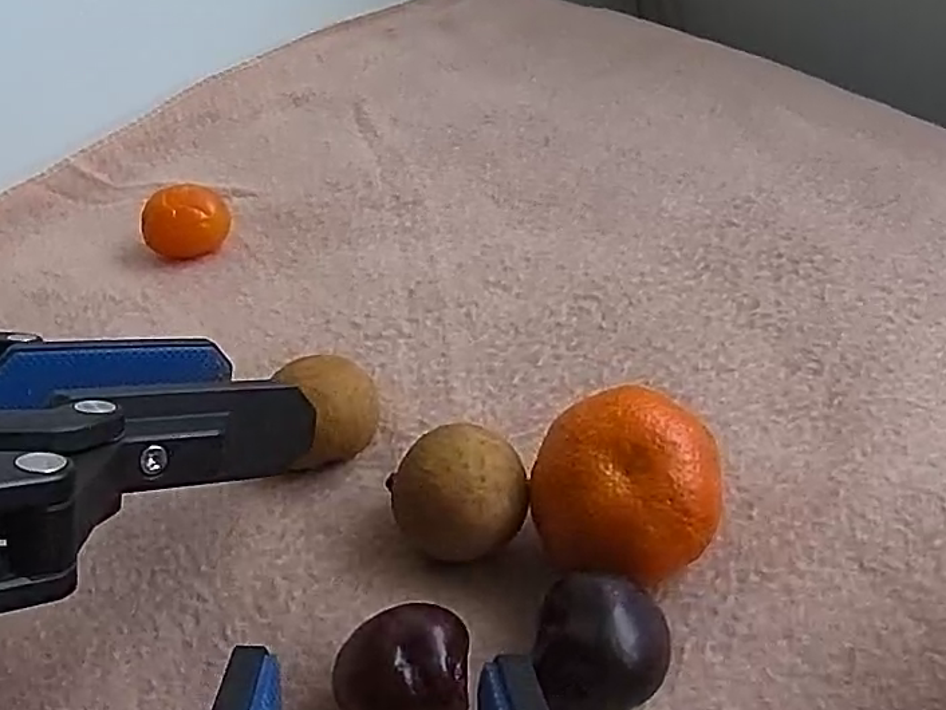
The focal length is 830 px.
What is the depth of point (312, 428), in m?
0.165
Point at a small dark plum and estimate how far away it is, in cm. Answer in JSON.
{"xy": [599, 658], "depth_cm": 12.7}
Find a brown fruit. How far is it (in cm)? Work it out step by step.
Location: (457, 488)
Opposite edges: (458, 423), (458, 561)
Span in pixels = 561 - 423 = 138 px
Physical span ≈ 2.6 cm
Distance = focal length × physical span / span in pixels = 830 × 2.6 / 138 = 15.6 cm
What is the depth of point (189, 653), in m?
0.159
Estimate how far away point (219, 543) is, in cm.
17.4
